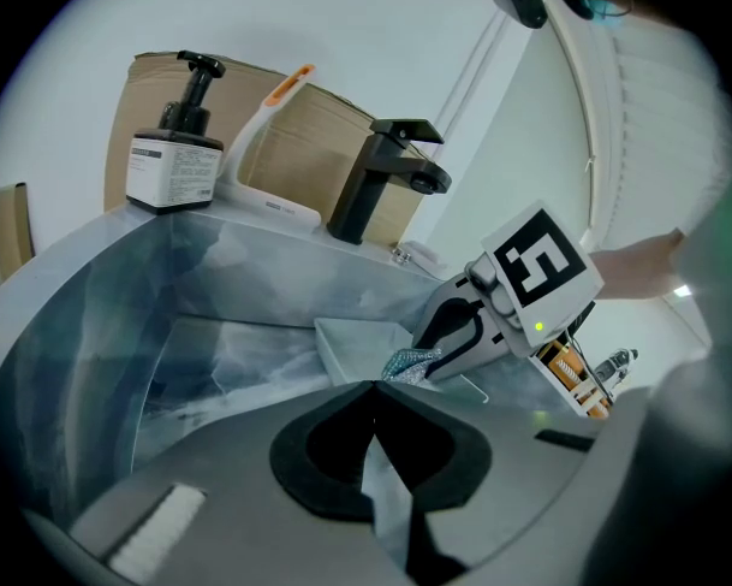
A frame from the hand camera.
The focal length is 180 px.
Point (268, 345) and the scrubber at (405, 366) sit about 17.0 centimeters from each other.
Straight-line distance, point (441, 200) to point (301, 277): 37.4 centimeters.
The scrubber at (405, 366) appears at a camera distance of 19.2 centimeters.
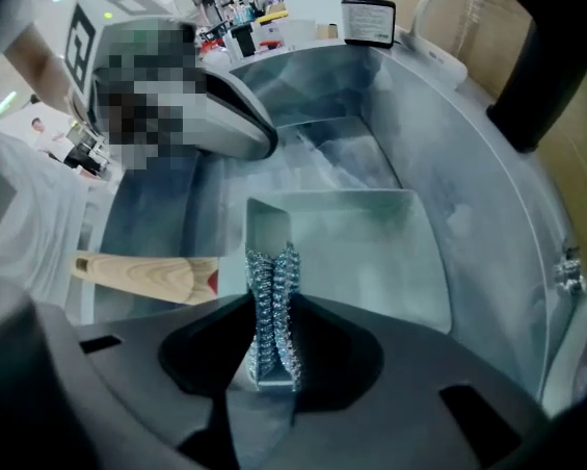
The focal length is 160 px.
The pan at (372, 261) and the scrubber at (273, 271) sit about 11.8 centimeters from each other.
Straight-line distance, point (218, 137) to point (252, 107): 4.0 centimeters.
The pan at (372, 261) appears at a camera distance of 17.0 centimeters.
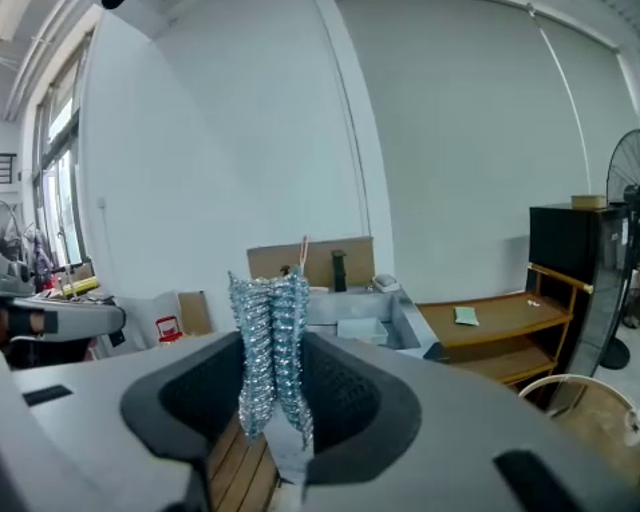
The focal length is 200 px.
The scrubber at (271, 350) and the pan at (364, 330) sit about 76.4 centimeters from each other.
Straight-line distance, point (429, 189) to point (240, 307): 116.9 centimeters.
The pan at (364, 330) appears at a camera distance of 79.3 centimeters.
